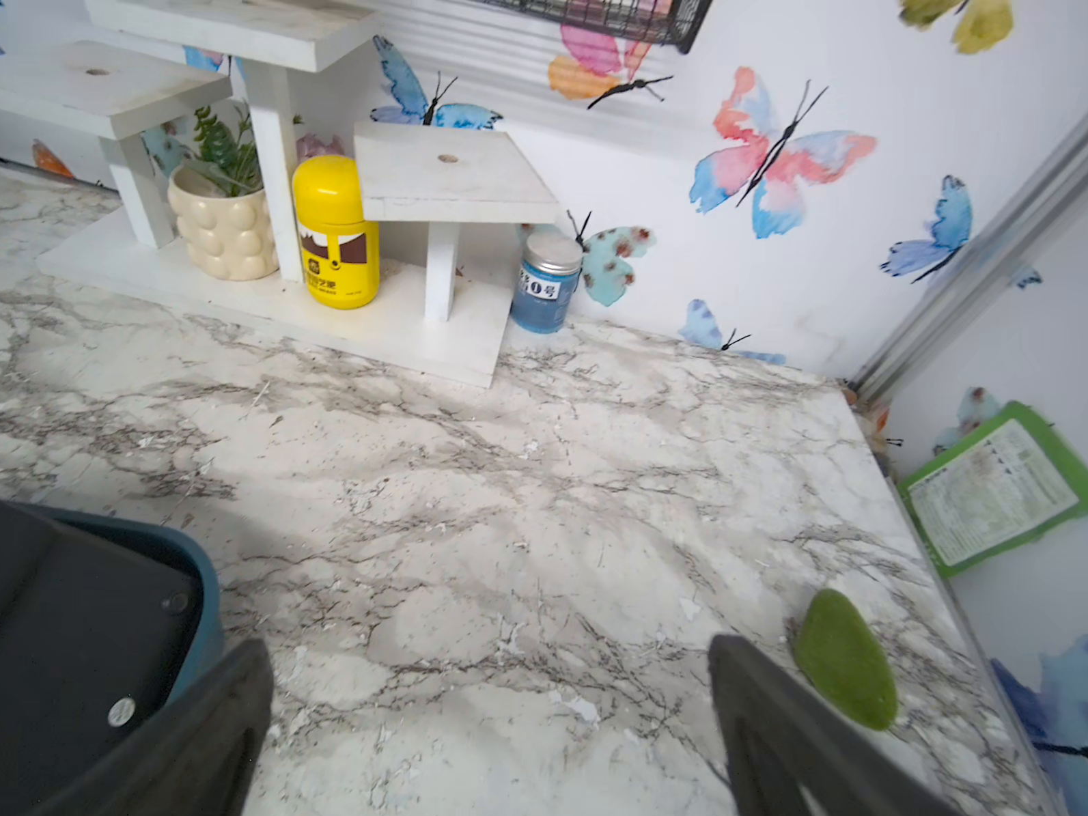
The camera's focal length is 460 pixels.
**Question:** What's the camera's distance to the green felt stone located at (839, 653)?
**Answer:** I'd estimate 29.9cm.

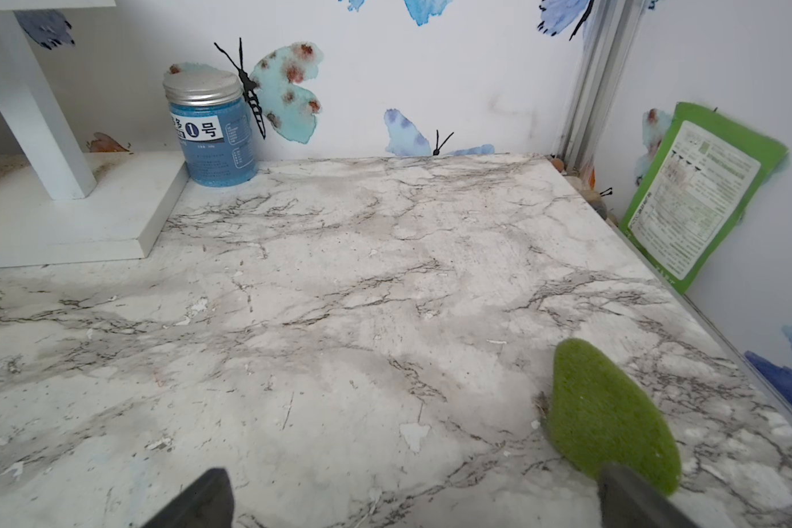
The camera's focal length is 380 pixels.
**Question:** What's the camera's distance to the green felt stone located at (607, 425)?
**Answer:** I'd estimate 17.9cm.

